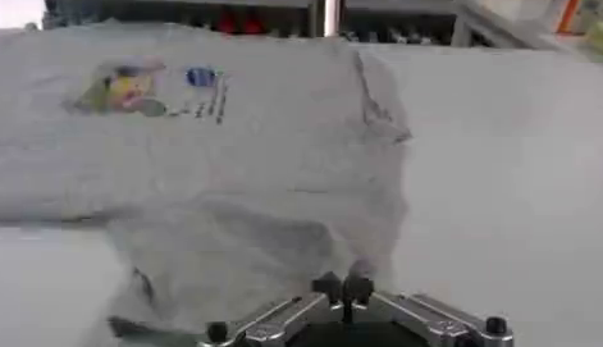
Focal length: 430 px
From point <421, 7>, how far is point <22, 272>, in cm? A rough figure will do. Leave out the unit.

134

From point <602, 327>, how far is point <465, 291>, in cm? A rough figure will do. Leave out the unit.

9

From point <455, 5>, how far is point <114, 342>, in cm? A rough figure will do. Leave out the unit.

137

Estimate the distance between the camera and point <421, 7>. (in cm) A rough figure will do. Leave out the unit.

135

How much distance separates the camera from point <563, 297>, in cm? A rough figure will do. Leave out the unit.

27

Is point <114, 342> more remote from the camera than point <455, 5>? Return a boolean.

false

Which of the two, point <602, 327> or point <22, 272>, is further from the camera?

point <22, 272>

